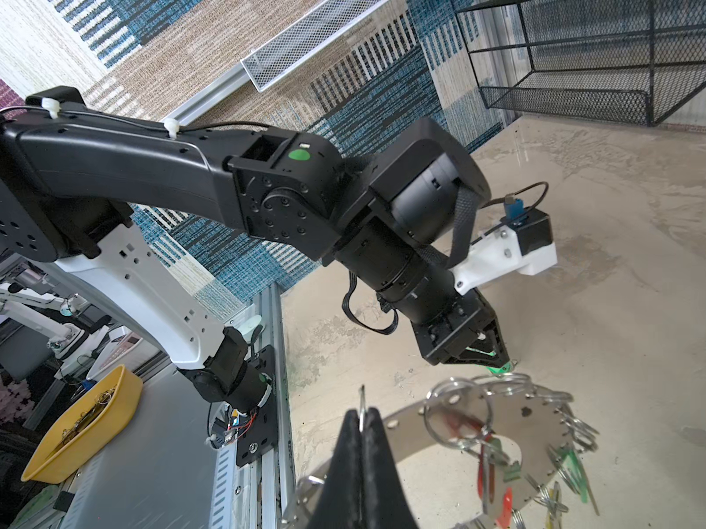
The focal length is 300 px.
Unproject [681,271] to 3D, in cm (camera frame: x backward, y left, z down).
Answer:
(-30.3, -34.7, 0.7)

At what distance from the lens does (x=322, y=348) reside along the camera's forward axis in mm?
526

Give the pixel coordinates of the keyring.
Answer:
[525,426]

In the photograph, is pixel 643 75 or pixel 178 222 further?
pixel 178 222

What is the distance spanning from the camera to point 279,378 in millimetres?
524

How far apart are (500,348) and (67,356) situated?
1477 millimetres

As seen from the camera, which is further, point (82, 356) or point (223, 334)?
point (82, 356)

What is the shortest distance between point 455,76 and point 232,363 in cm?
72.2

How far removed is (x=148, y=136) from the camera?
0.22m

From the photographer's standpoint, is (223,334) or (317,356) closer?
(223,334)

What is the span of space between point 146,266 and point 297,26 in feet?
1.48

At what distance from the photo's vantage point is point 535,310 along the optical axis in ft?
1.19

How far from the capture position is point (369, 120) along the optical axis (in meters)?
0.67

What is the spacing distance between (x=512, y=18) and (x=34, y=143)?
76.7cm

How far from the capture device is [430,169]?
0.19 meters

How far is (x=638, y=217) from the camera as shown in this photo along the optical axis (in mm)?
367

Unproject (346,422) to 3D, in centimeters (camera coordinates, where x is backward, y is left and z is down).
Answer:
(-8.6, 0.2, 4.3)

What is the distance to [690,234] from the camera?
322 mm
